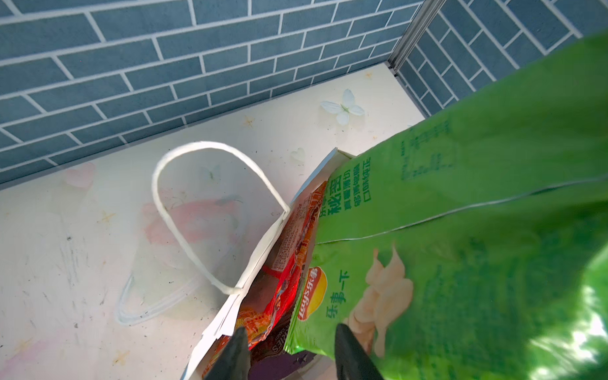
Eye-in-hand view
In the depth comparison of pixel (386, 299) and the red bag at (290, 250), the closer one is pixel (386, 299).
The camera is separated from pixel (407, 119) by 63.4 centimetres.
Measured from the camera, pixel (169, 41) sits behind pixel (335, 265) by 17.4 centimetres.
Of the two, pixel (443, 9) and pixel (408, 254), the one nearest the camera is pixel (408, 254).
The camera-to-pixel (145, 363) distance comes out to 31.7 centimetres.
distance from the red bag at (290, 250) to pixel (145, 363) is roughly 30.9 centimetres
